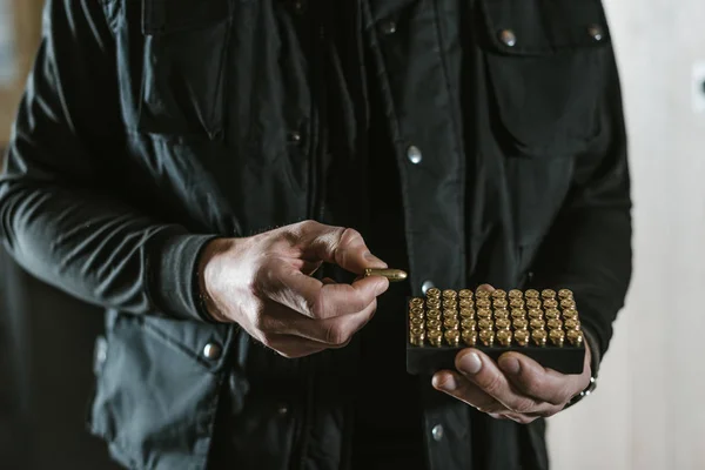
Question: Quick question, how long is the box of bullets?
(A) 12.5 cm
(B) 25.0 cm
Answer: A

Question: In this picture, how far from the camera is the box of bullets?
(A) 358.8 cm
(B) 83.1 cm
(C) 172.6 cm
(D) 40.0 cm
Answer: B

